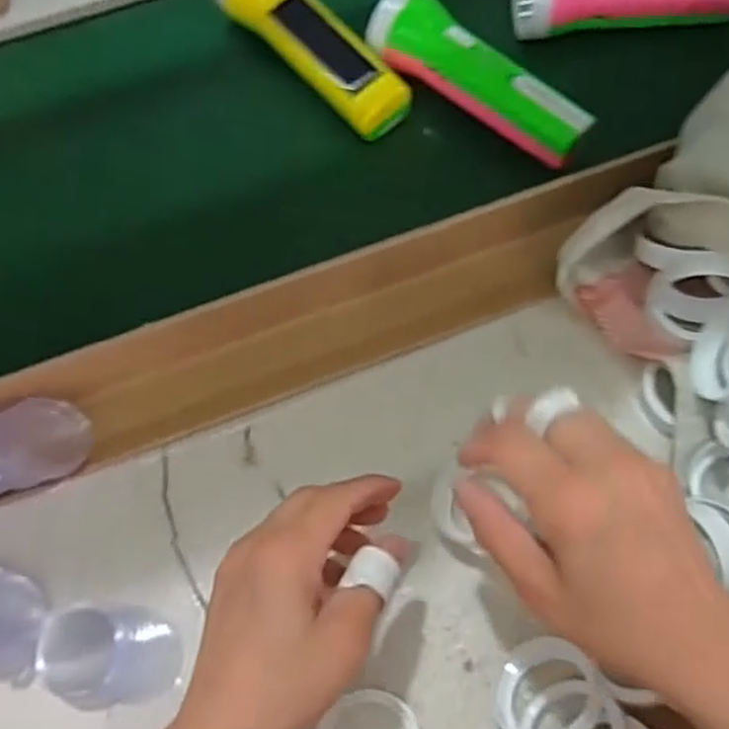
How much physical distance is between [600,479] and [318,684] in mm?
136

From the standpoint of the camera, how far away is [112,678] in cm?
39.4

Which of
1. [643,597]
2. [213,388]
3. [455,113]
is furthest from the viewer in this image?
[455,113]

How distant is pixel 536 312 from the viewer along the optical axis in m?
0.460

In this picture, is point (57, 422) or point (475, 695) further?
point (57, 422)

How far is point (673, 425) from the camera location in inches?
16.43

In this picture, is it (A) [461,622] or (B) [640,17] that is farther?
(B) [640,17]

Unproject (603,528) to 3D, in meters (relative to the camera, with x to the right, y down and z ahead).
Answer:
(0.087, 0.060, 0.267)

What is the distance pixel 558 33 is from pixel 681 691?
17.59 inches

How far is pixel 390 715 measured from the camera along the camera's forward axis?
1.280 feet

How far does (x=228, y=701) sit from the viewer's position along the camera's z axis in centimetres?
28.7

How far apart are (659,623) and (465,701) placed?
15.9cm

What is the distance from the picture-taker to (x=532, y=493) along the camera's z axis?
28.0 cm

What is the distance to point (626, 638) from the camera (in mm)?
268

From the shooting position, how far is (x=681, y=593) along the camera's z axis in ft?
0.863

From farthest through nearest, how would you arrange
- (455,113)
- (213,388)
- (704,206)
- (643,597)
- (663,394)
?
(455,113) > (213,388) > (663,394) > (704,206) > (643,597)

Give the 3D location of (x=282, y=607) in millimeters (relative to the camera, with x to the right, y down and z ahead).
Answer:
(-32, 95, 297)

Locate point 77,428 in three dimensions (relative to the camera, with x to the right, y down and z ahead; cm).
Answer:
(-16.3, 3.8, 45.1)

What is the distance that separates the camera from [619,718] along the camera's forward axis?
0.347 metres

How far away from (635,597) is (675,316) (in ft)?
0.706

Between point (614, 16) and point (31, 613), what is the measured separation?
53.1cm

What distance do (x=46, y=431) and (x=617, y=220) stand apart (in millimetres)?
336

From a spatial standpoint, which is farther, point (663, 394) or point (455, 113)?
point (455, 113)
